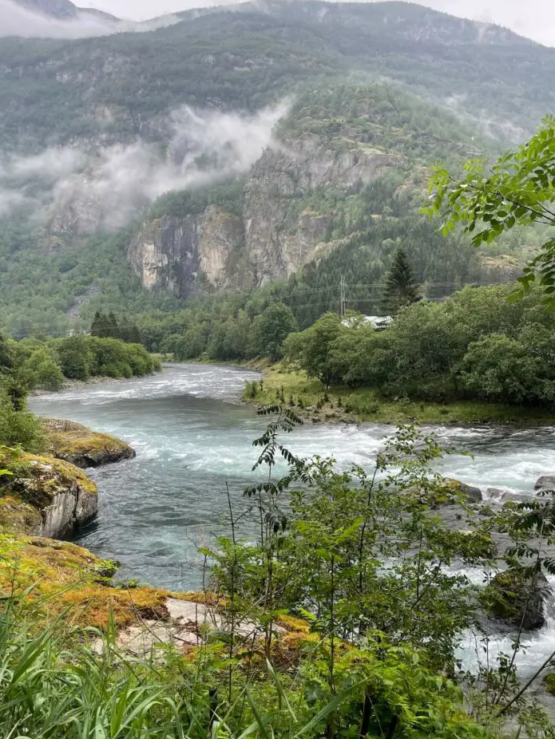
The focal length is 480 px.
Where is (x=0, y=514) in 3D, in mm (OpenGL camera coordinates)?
(-7461, -3909, -12777)

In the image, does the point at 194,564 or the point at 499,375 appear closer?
the point at 194,564

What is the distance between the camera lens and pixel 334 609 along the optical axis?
13.2 ft

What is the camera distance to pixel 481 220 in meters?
4.12

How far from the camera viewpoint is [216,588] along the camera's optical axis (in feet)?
26.9

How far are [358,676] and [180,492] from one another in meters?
19.1

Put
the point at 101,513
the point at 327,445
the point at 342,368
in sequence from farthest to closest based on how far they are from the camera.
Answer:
the point at 342,368, the point at 327,445, the point at 101,513

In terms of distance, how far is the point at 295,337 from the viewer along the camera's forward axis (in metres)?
60.3

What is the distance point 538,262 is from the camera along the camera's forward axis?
3.99 metres

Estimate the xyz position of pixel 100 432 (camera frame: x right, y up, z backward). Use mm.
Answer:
(-11751, -4226, -31496)

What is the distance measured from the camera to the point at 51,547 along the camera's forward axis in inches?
446

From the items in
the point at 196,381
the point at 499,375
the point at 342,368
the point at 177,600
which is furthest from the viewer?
the point at 196,381

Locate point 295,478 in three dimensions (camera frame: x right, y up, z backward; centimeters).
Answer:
(28, -176, -767)

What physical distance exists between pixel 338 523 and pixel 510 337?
38.7m

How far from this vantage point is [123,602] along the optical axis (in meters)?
8.10

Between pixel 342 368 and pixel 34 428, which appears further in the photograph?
pixel 342 368

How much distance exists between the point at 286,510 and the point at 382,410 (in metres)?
25.6

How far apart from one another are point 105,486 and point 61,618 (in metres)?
20.7

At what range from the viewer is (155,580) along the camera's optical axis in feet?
42.0

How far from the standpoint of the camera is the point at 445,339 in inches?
1718

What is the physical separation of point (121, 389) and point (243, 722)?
70.8 meters

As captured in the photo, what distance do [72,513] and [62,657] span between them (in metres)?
15.1

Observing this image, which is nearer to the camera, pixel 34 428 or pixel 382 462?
pixel 382 462
